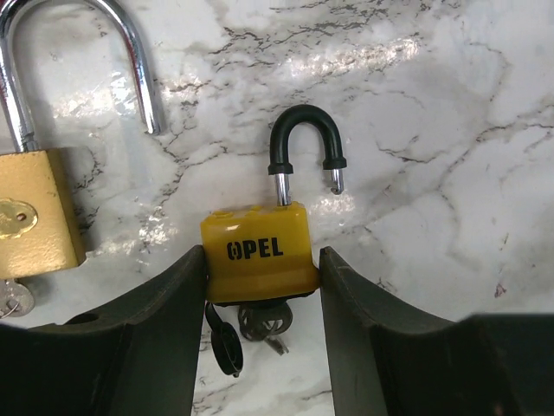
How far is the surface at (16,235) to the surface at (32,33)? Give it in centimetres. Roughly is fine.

8 centimetres

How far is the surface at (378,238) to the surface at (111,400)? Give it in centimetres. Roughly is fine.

14 centimetres

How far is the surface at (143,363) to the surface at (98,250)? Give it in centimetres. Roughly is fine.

10 centimetres

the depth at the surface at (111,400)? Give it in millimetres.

65 millimetres

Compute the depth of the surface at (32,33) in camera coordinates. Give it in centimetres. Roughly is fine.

13 centimetres

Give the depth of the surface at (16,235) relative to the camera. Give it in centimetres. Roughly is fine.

14 centimetres

